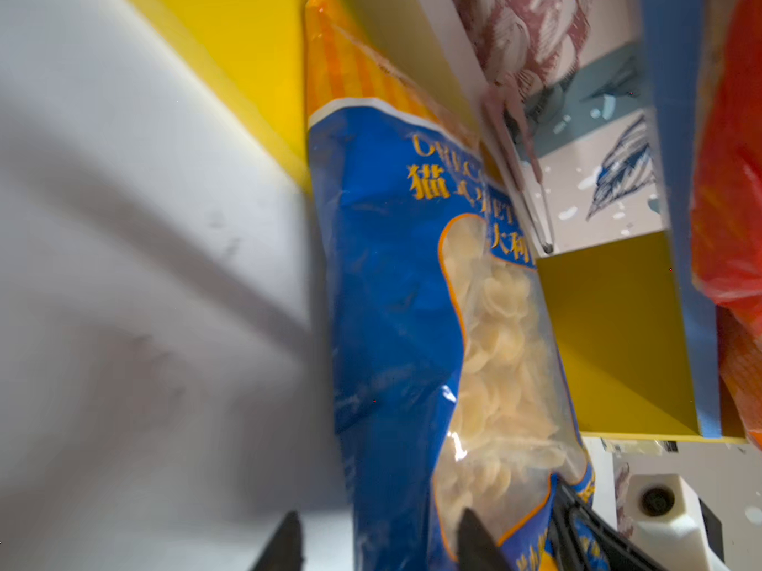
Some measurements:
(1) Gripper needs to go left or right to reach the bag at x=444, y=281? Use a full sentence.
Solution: The side of the gripper that the bag at x=444, y=281 is on is the right.
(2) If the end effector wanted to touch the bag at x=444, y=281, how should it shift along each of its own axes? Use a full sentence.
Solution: The fingertips will meet the bag at x=444, y=281 after a gripper-frame move of 25 mm right, 34 mm up and 70 mm forward.
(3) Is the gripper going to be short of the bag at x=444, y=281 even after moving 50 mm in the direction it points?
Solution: yes
